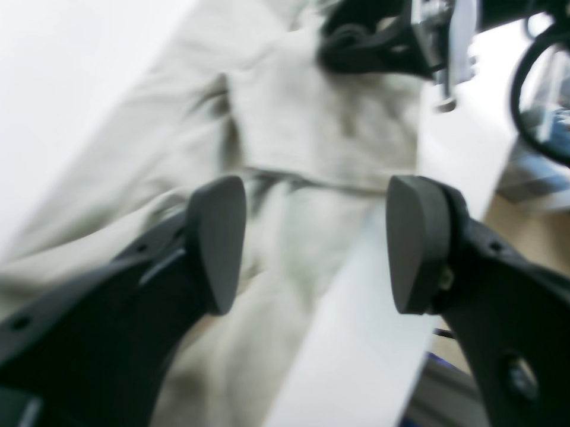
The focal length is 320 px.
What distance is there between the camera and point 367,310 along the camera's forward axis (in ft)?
0.78

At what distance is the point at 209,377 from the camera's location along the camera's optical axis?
0.21 metres

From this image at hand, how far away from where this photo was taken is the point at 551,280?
5.6cm

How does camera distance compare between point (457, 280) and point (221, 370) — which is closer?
point (457, 280)

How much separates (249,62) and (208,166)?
0.08 metres

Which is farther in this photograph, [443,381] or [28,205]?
[443,381]

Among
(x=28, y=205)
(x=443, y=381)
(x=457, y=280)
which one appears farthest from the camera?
(x=443, y=381)

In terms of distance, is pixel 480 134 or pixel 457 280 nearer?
pixel 457 280

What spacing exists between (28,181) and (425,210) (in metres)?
0.22

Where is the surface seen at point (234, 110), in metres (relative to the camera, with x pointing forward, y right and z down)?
(0.230, -0.034, -0.071)

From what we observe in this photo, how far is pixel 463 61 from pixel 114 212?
0.22 m

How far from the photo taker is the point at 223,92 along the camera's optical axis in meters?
0.24

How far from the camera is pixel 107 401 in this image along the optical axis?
67mm

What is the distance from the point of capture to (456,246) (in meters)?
0.08

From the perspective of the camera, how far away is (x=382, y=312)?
0.784 feet

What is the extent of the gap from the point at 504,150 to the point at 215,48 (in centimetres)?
26.6

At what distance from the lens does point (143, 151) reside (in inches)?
8.64

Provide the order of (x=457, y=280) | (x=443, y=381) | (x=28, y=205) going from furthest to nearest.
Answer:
(x=443, y=381), (x=28, y=205), (x=457, y=280)

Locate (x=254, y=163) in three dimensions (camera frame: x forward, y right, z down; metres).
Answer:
(0.223, -0.020, -0.033)

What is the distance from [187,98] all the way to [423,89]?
0.19 metres

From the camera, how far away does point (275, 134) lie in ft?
0.76

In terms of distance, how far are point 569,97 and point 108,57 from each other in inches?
55.53

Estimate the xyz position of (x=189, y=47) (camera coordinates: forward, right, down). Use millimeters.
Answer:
(234, -65, -116)
